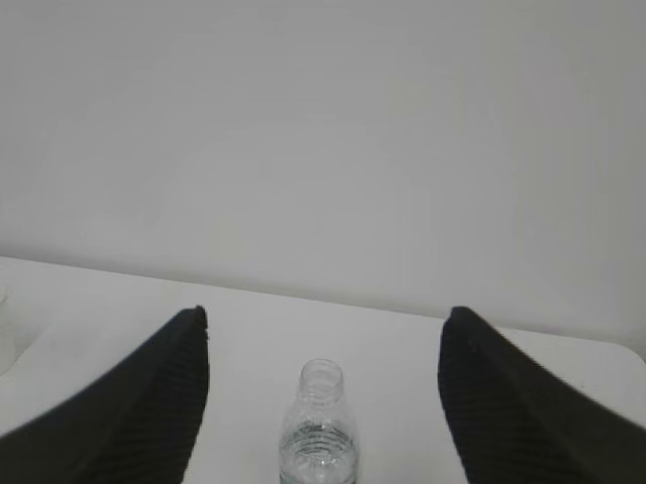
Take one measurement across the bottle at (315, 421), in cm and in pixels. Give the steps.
Actual span ~ 5.1 cm
Edge pixels: (284, 421), (353, 421)
Apparent span = 353 - 284 = 69 px
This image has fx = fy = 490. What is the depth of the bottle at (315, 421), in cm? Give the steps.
Distance = focal length * actual span / apparent span = 490 * 5.1 / 69 = 36.2 cm
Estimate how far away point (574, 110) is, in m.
0.482
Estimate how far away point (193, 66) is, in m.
0.536
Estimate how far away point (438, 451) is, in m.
0.476
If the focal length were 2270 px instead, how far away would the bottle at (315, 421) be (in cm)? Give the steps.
Distance = focal length * actual span / apparent span = 2270 * 5.1 / 69 = 167.8 cm
